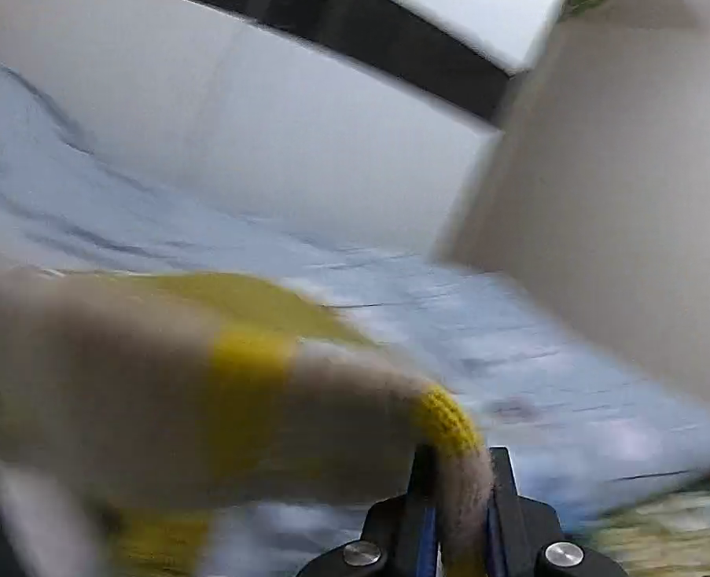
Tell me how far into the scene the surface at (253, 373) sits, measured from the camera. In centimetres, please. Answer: Roughly 10.4 cm from the viewpoint.
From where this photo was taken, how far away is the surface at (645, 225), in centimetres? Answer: Estimated at 209.9 cm.
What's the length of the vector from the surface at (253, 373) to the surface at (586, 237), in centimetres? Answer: Estimated: 264.3 cm.
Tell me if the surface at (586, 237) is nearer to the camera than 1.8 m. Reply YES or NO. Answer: NO.
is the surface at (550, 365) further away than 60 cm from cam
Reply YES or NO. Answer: YES.
